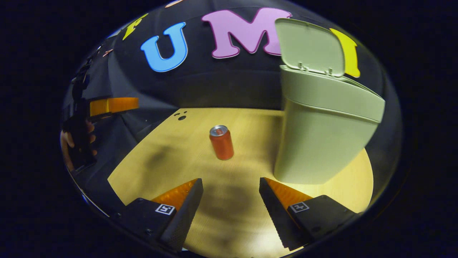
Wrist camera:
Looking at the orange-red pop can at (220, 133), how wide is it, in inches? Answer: 2 inches
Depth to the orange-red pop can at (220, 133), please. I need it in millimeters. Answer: 306 millimeters
